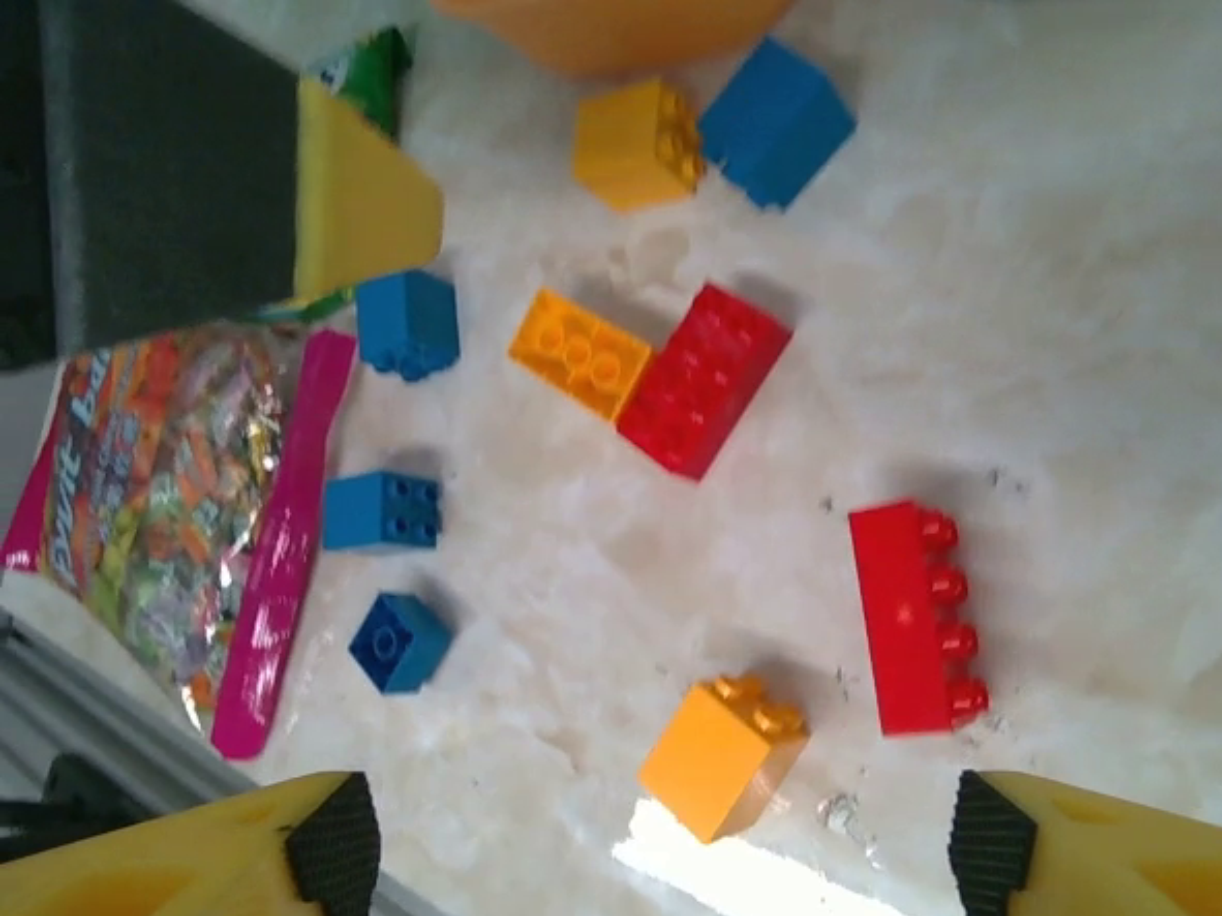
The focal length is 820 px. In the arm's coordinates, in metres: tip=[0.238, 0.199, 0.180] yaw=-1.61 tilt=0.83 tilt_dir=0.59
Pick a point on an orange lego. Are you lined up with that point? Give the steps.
Orange lego: pixel (732, 743)
Going straight down, the gripper lands at: (963, 727)
Gap right in the image ~ -0.066 m
Gap up in the image ~ -0.007 m
Image right, in the arm's axes = (cos(yaw), sin(yaw)) = (cos(-1.61), sin(-1.61)) = (-0.039, -0.999)
Image up, in the arm's axes = (-sin(yaw), cos(yaw)) = (0.999, -0.039)
Move = gap right * image right + gap up * image up = -0.066 * (-0.039, -0.999) + (-0.007) * (0.999, -0.039) = (-0.004, 0.066) m
Goal = tip + move = (0.238, 0.199) + (-0.004, 0.066) = (0.234, 0.265) m
Length of the move = sqrt((-0.004)**2 + 0.066**2) = 0.066 m
Lined up (within 0.02 m)? 0.066 >= 0.02, so no
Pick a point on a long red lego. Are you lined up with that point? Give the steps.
Long red lego: pixel (912, 590)
Going straight down, the gripper lands at: (963, 727)
Gap right in the image ~ -0.009 m
Gap up in the image ~ 0.037 m
Image right, in the arm's axes = (cos(yaw), sin(yaw)) = (cos(-1.61), sin(-1.61)) = (-0.039, -0.999)
Image up, in the arm's axes = (-sin(yaw), cos(yaw)) = (0.999, -0.039)
Move = gap right * image right + gap up * image up = -0.009 * (-0.039, -0.999) + 0.037 * (0.999, -0.039) = (0.037, 0.008) m
Goal = tip + move = (0.238, 0.199) + (0.037, 0.008) = (0.275, 0.207) m
Length of the move = sqrt(0.037**2 + 0.008**2) = 0.038 m
Lined up (within 0.02 m)? 0.038 >= 0.02, so no
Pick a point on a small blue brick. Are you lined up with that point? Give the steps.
Small blue brick: pixel (406, 309)
Going straight down, the gripper lands at: (963, 727)
Gap right in the image ~ -0.218 m
Gap up in the image ~ 0.168 m
Image right, in the arm's axes = (cos(yaw), sin(yaw)) = (cos(-1.61), sin(-1.61)) = (-0.039, -0.999)
Image up, in the arm's axes = (-sin(yaw), cos(yaw)) = (0.999, -0.039)
Move = gap right * image right + gap up * image up = -0.218 * (-0.039, -0.999) + 0.168 * (0.999, -0.039) = (0.176, 0.211) m
Goal = tip + move = (0.238, 0.199) + (0.176, 0.211) = (0.414, 0.410) m
Length of the move = sqrt(0.176**2 + 0.211**2) = 0.275 m
Lined up (within 0.02 m)? 0.275 >= 0.02, so no
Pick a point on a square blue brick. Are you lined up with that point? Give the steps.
Square blue brick: pixel (778, 118)
Going straight down, the gripper lands at: (963, 727)
Gap right in the image ~ -0.043 m
Gap up in the image ~ 0.191 m
Image right, in the arm's axes = (cos(yaw), sin(yaw)) = (cos(-1.61), sin(-1.61)) = (-0.039, -0.999)
Image up, in the arm's axes = (-sin(yaw), cos(yaw)) = (0.999, -0.039)
Move = gap right * image right + gap up * image up = -0.043 * (-0.039, -0.999) + 0.191 * (0.999, -0.039) = (0.192, 0.036) m
Goal = tip + move = (0.238, 0.199) + (0.192, 0.036) = (0.430, 0.235) m
Length of the move = sqrt(0.192**2 + 0.036**2) = 0.195 m
Lined up (within 0.02 m)? 0.195 >= 0.02, so no
